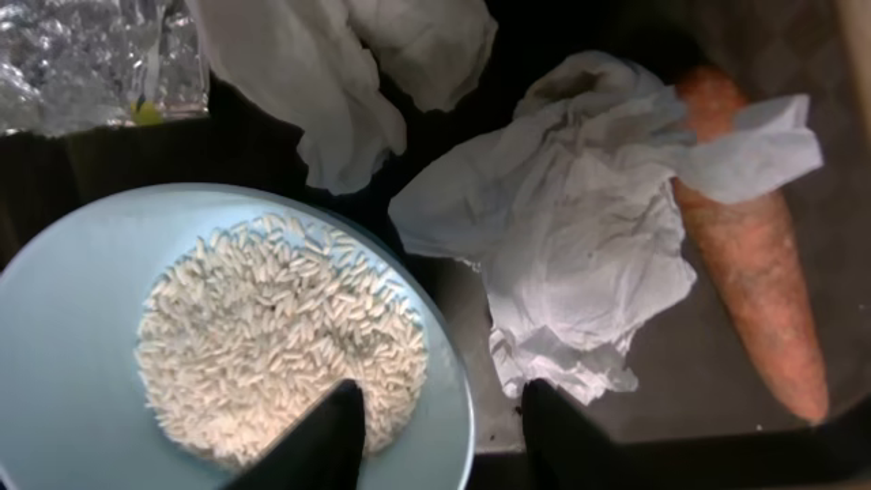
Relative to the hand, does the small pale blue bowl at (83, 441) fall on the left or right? left
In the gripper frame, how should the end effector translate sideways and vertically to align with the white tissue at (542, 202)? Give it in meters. 0.025 meters right / 0.035 meters up.
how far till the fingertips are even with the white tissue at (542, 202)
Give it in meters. About 0.028 meters.
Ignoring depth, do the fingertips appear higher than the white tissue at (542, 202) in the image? No.
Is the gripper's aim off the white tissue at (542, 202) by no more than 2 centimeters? No
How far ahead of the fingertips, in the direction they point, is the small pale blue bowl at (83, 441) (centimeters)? 1.7 centimeters.
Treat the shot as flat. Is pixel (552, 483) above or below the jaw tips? Below.
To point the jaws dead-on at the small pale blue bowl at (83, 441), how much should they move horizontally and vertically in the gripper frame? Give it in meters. 0.101 meters left / 0.033 meters down.
